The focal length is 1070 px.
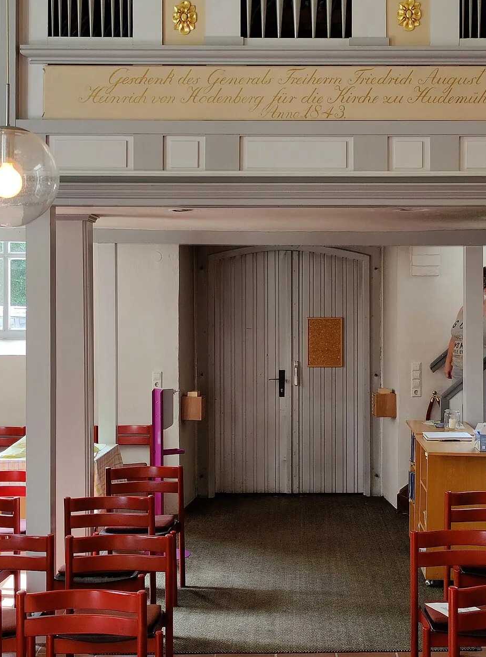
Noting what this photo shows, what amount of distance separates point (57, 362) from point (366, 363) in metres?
5.26

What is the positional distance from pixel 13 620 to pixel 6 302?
6.83m

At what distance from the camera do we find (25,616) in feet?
14.2

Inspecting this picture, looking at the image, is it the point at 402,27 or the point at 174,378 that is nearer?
the point at 402,27

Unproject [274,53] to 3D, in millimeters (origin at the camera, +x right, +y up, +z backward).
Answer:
(183, 1591, -6105)

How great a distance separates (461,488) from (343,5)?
3.52 meters

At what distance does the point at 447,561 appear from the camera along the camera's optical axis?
5.12m

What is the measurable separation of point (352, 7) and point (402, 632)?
3.93 meters

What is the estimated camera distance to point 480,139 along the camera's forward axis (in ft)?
20.2

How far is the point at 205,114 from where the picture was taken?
244 inches

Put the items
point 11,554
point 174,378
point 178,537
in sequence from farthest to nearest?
point 174,378 → point 178,537 → point 11,554

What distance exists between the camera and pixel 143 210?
7.03 meters

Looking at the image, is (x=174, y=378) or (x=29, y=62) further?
(x=174, y=378)

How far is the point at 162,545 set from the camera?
5.59m

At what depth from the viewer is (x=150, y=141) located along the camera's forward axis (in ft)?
20.4

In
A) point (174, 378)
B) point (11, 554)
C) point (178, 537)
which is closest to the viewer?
point (11, 554)

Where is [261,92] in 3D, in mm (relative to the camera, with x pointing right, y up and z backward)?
(111, 1378, -6176)

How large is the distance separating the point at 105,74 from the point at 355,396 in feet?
21.5

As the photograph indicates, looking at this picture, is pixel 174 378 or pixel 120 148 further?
pixel 174 378

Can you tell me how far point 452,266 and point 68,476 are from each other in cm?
490

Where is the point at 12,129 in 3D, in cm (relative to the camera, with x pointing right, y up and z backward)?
(-103, 89, -479)

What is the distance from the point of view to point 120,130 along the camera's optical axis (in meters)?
6.23

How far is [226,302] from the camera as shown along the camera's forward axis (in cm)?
1217
